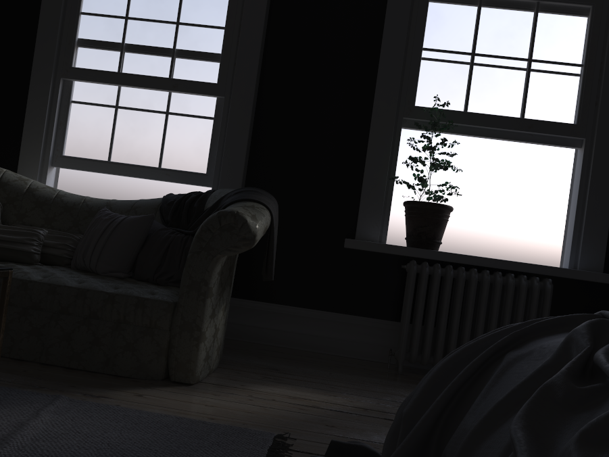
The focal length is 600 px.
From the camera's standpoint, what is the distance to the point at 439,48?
15.4 feet

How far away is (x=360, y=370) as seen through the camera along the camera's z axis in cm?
419

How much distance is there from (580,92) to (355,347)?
101 inches

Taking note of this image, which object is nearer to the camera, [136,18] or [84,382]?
[84,382]

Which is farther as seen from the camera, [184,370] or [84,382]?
[184,370]

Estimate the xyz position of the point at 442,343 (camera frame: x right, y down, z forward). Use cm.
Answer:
(98, 82, 428)

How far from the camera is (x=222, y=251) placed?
10.2ft

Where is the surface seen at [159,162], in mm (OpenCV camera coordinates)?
(-1178, -533, 4846)

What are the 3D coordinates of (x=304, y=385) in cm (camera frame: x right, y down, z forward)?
(0, 92, 348)

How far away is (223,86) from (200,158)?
1.97 feet

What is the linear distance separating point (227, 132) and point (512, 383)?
11.3 feet

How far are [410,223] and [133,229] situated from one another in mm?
1995

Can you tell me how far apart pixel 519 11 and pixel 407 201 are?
171 cm

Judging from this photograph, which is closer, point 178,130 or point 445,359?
point 445,359

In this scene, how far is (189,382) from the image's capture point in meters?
3.10

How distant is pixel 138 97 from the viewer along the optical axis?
193 inches

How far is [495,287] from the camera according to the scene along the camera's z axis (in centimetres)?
430

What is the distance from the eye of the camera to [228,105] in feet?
15.7

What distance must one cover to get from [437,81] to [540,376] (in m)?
3.48

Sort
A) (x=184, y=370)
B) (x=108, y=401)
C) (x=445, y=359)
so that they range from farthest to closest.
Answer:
(x=184, y=370) > (x=108, y=401) > (x=445, y=359)

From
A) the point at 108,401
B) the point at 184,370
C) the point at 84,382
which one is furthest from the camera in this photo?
the point at 184,370

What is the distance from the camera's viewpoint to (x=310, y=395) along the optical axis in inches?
129

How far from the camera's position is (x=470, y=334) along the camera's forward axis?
14.7 ft
